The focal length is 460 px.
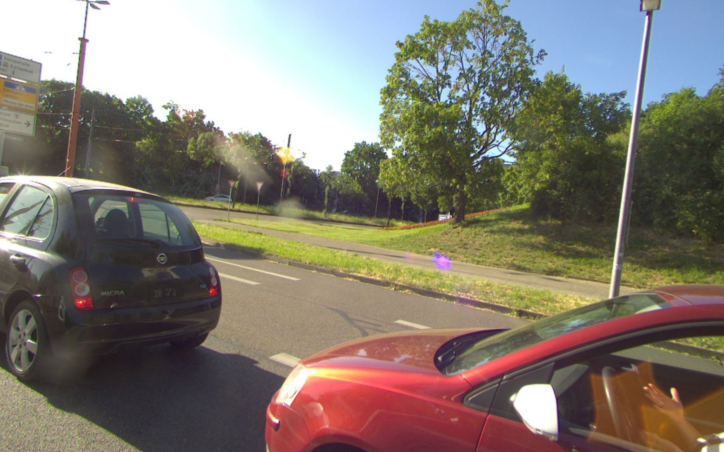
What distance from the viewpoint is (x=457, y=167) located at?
2254 cm

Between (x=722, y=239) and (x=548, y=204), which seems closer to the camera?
(x=722, y=239)

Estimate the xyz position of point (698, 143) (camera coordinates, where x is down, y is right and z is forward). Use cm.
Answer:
(-325, 1372, 1925)

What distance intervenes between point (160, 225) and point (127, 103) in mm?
78237

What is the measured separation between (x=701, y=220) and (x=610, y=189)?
11.5 feet

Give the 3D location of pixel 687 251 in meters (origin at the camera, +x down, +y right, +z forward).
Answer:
(0.87, 11.59, 16.85)

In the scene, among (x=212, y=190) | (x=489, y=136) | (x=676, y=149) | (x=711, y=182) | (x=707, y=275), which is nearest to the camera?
(x=707, y=275)

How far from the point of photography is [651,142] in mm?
19284

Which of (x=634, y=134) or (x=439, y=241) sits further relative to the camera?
(x=439, y=241)

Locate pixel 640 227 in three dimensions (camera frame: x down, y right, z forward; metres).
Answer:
(0.03, 11.29, 19.11)

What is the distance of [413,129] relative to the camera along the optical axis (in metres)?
20.3

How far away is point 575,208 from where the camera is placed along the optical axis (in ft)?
67.5

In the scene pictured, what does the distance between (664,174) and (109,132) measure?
63564 mm

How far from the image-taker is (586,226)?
66.4ft

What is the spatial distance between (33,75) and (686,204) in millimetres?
27724

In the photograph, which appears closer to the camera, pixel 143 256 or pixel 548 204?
pixel 143 256

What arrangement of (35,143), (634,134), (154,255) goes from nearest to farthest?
(154,255), (634,134), (35,143)

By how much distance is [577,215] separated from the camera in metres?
20.4

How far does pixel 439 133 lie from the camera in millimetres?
19401

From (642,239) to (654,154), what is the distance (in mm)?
3639

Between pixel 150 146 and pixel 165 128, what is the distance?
515cm

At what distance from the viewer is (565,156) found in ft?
75.0

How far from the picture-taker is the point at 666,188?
730 inches
